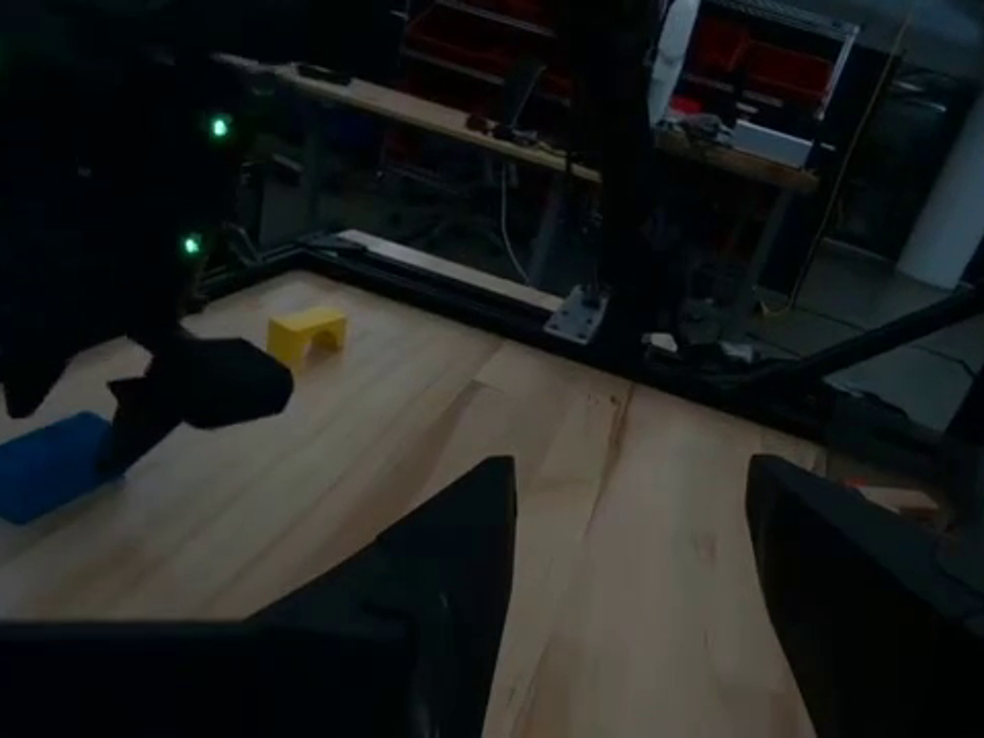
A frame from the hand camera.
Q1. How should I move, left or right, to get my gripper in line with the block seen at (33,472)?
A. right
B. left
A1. B. left

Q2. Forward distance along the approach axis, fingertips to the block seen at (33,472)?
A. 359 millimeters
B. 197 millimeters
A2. B. 197 millimeters

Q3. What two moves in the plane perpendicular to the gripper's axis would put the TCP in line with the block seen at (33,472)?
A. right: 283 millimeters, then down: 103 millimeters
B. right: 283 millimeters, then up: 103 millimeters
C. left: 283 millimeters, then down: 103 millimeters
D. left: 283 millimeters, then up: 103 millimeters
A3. C. left: 283 millimeters, then down: 103 millimeters

